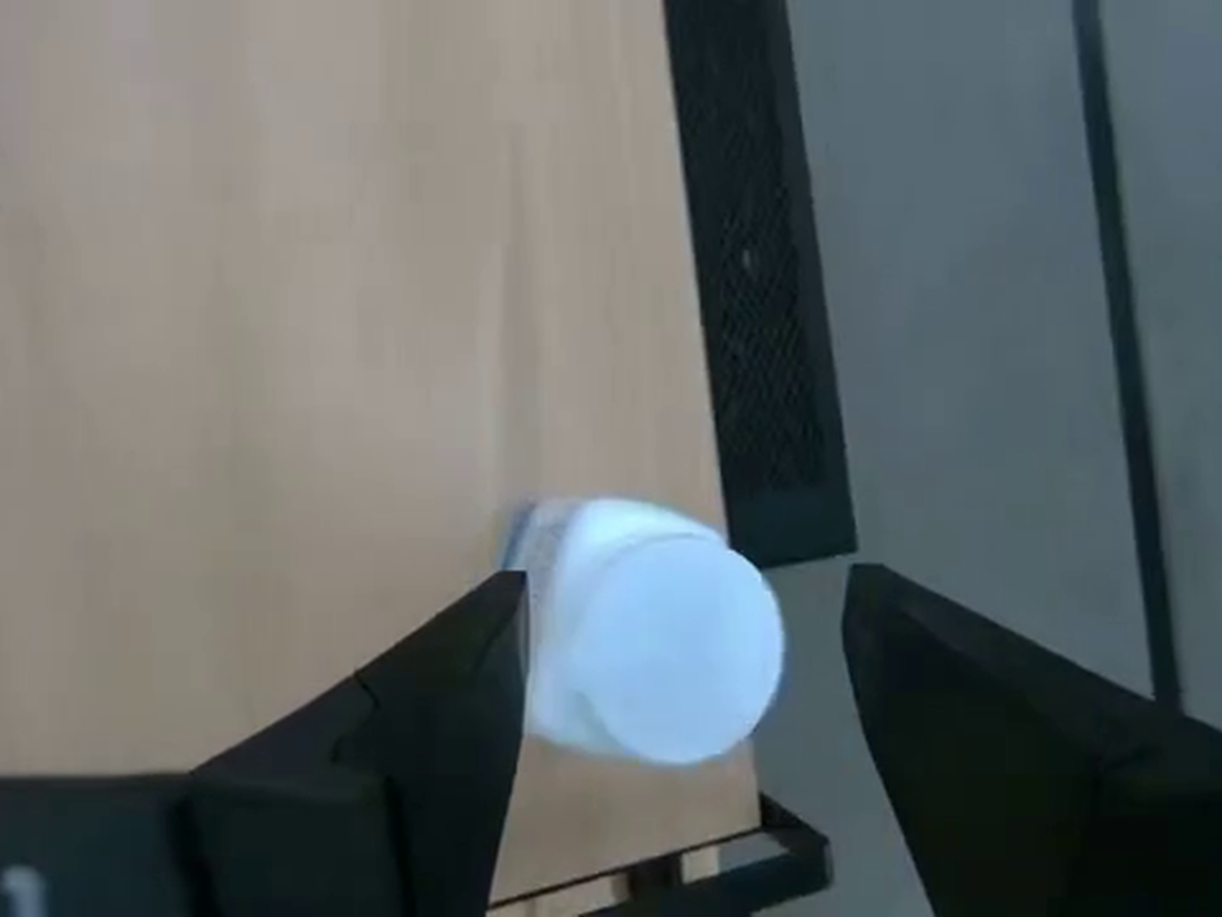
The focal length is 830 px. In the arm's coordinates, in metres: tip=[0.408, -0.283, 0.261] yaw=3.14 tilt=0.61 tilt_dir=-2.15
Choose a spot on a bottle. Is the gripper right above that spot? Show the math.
Bottle: pixel (653, 632)
Where the gripper would land: (592, 599)
Error right in the image ≈ 0.011 m
Error up in the image ≈ -0.006 m
Image right, in the arm's axes = (cos(yaw), sin(yaw)) = (cos(3.14), sin(3.14)) = (-1.000, 0.002)
Image up, in the arm's axes = (-sin(yaw), cos(yaw)) = (-0.002, -1.000)
Move = error right × image right + error up × image up = 0.011 × (-1.000, 0.002) + (-0.006) × (-0.002, -1.000) = (-0.011, 0.006) m
Target = tip + move = (0.408, -0.283) + (-0.011, 0.006) = (0.397, -0.277) m
Length of the move = √((-0.011)² + 0.006²) = 0.013 m
Lined up (within 0.02 m)? 0.013 < 0.02, so yes
